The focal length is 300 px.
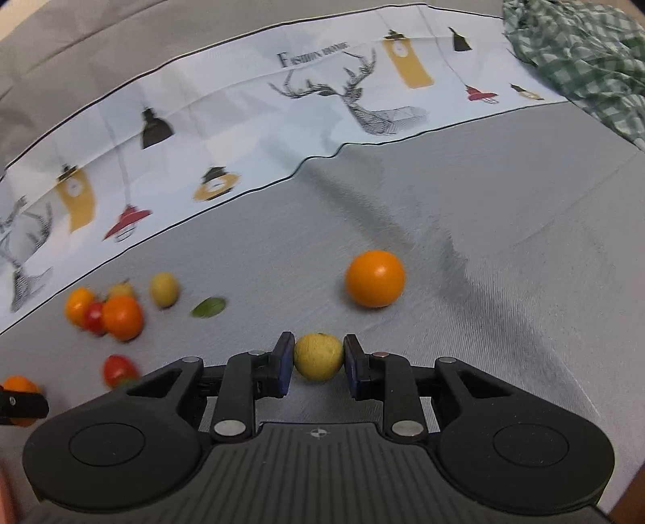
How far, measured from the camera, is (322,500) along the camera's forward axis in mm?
38

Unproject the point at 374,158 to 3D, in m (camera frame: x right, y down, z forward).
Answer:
(0.058, -0.117, 0.297)

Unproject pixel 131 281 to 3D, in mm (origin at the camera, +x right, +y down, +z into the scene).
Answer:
(-193, 11, 267)

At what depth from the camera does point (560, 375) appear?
0.134 m

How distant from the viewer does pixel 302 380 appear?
17.6cm

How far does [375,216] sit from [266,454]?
8.69 inches

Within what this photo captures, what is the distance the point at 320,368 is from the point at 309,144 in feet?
0.981

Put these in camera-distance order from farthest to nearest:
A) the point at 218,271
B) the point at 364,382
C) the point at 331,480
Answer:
the point at 218,271, the point at 364,382, the point at 331,480

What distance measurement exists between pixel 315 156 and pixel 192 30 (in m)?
0.329

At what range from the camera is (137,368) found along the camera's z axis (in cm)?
19.6

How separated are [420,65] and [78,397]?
26.34 inches

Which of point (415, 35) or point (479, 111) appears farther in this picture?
point (415, 35)

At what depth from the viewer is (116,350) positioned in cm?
21.5

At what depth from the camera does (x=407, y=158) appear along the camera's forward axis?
306mm

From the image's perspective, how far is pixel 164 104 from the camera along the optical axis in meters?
0.378

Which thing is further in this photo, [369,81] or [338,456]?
[369,81]

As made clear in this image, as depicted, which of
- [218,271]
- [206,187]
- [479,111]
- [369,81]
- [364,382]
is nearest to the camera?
[364,382]

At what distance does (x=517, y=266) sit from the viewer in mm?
195

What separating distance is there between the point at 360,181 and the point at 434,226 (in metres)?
0.092

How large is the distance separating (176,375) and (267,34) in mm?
527

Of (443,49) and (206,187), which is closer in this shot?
(206,187)

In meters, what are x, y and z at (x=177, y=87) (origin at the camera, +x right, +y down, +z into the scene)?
(-0.223, -0.288, 0.373)

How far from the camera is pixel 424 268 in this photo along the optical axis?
0.204 meters
